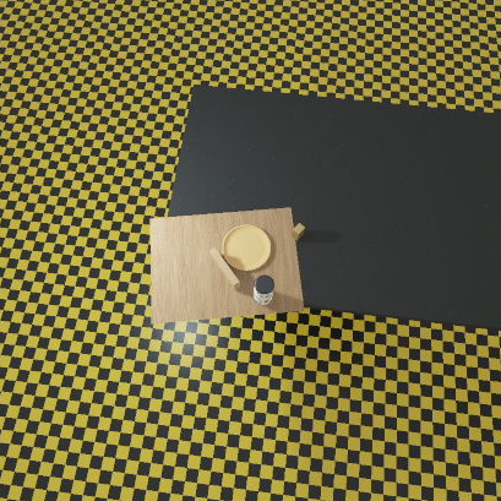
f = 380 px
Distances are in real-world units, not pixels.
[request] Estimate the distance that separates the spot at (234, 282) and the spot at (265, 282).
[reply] Approx. 0.117 m
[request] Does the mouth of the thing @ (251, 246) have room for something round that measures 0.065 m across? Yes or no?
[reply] Yes
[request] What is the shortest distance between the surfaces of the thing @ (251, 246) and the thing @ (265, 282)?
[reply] Approx. 0.059 m
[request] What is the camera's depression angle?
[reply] Approx. 69°
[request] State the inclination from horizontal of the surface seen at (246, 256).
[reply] Approx. 0°
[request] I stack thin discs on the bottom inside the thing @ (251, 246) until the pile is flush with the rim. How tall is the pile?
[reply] Approx. 0.009 m
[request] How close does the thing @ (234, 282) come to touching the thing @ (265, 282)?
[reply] Approx. 0.047 m
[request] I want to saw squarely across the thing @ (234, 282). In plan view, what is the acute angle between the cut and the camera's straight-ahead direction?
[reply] Approx. 55°
